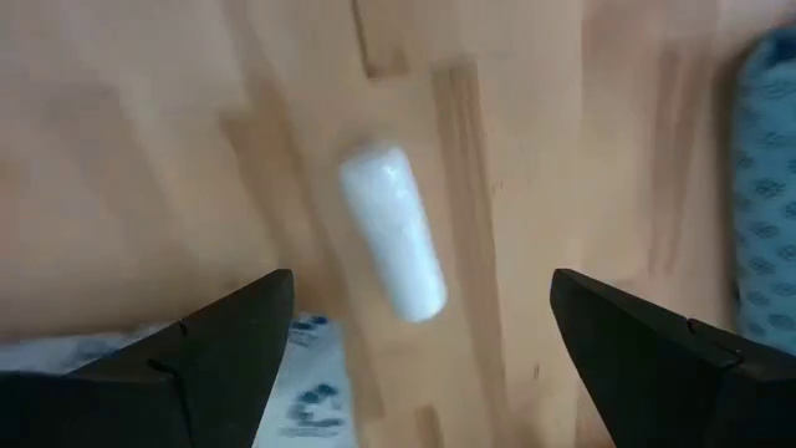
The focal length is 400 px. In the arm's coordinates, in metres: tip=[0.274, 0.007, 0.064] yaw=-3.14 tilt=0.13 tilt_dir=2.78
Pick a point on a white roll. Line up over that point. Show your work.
White roll: at (394, 250)
Spot straight below the gripper: (406, 217)
Gap right in the picture: about -0.004 m
Gap up in the picture: about -0.015 m
Picture right, in the arm's axes = (cos(yaw), sin(yaw)) = (cos(-3.14), sin(-3.14)) = (-1.000, -0.002)
Picture up, in the arm's axes = (-sin(yaw), cos(yaw)) = (0.002, -1.000)
Move = gap right * picture right + gap up * picture up = -0.004 * (-1.000, -0.002) + (-0.015) * (0.002, -1.000) = (0.004, 0.015) m
New position = tip + move = (0.274, 0.007) + (0.004, 0.015) = (0.278, 0.022) m
Distance to move = sqrt(0.004^2 + 0.015^2) = 0.016 m
Lined up before moving (within 0.02 m)? 0.016 < 0.02, so yes
